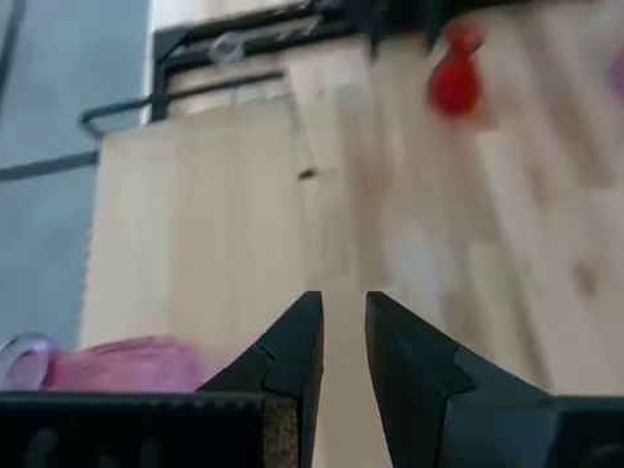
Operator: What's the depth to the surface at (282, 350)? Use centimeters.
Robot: 7.2 centimeters
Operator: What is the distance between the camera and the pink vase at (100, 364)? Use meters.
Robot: 0.235 meters
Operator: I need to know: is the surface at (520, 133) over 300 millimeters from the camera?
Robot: yes
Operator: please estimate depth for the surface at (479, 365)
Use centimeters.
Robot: 6.7 centimeters
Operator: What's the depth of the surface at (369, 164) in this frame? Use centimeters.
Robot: 53.2 centimeters
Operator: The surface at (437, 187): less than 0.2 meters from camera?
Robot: no
